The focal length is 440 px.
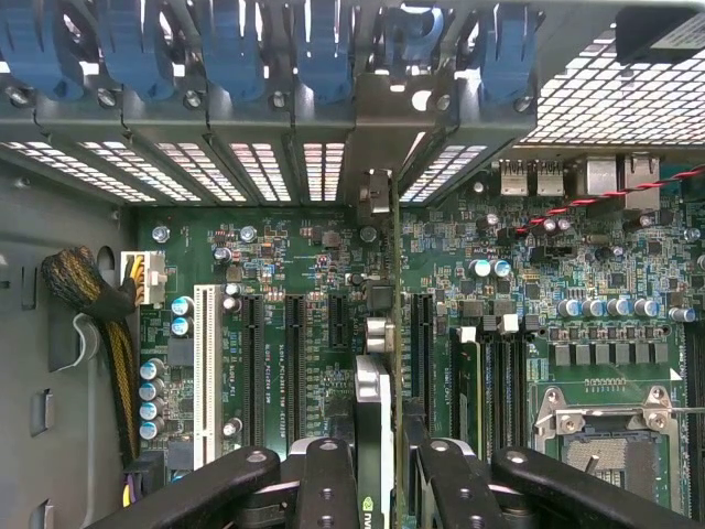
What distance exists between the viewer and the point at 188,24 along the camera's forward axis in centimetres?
9.5

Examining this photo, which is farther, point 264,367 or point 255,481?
point 264,367

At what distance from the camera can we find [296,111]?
106 millimetres

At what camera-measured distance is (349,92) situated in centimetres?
10.3

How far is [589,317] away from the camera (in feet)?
0.72

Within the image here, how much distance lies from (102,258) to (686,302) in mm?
287

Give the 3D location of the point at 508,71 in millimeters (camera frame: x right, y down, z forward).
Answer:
(35, -45, 97)

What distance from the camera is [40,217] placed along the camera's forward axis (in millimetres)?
146

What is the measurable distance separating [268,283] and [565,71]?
5.88 inches

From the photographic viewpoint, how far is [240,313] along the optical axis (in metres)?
0.21

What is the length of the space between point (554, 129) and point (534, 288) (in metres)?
0.08

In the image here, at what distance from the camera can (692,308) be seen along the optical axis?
0.732 feet

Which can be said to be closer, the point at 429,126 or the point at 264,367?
the point at 429,126

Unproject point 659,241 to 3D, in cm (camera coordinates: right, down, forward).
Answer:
(16.1, -1.5, 22.5)

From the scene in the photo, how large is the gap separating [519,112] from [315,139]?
53mm

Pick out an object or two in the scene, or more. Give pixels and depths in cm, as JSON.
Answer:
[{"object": "graphics card", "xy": [373, 409], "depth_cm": 14.4}, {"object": "green motherboard", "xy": [288, 266], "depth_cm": 21.2}]

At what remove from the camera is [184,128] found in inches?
4.23

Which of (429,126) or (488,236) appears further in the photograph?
(488,236)
